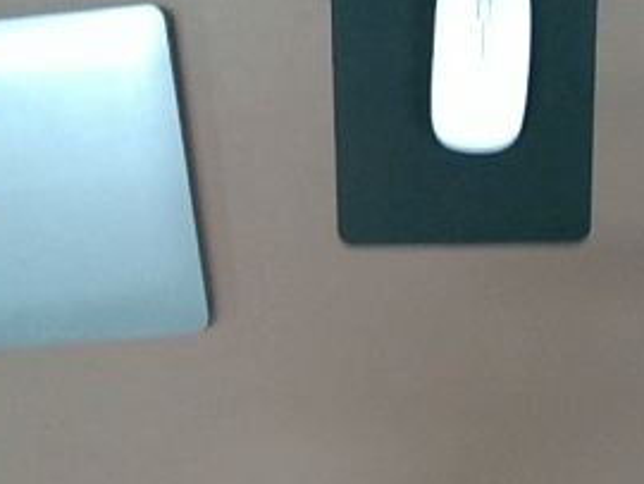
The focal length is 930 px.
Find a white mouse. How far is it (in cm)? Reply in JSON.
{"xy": [480, 44], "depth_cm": 55.2}
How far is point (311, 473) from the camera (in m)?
0.651
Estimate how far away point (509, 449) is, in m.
0.645
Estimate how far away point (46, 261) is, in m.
0.607
